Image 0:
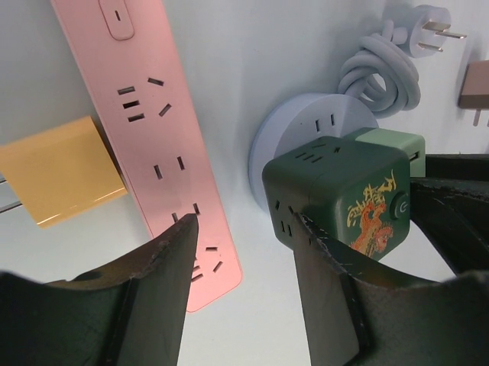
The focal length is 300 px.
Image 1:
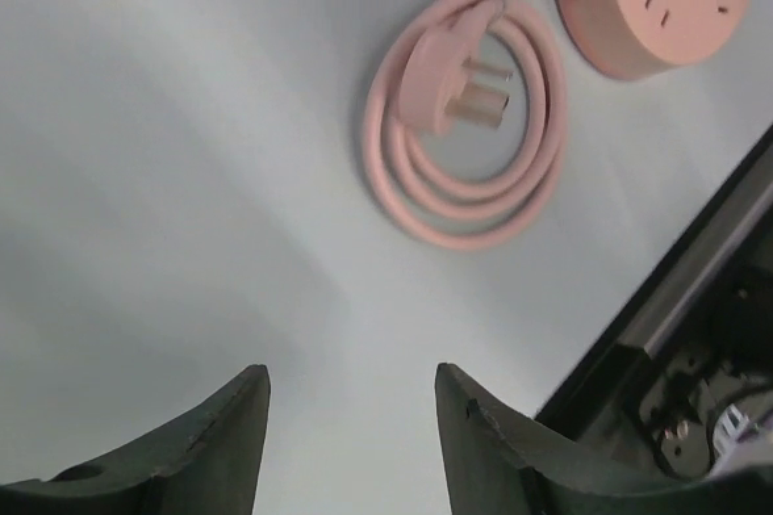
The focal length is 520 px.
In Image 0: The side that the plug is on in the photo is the right.
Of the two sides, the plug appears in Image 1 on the right.
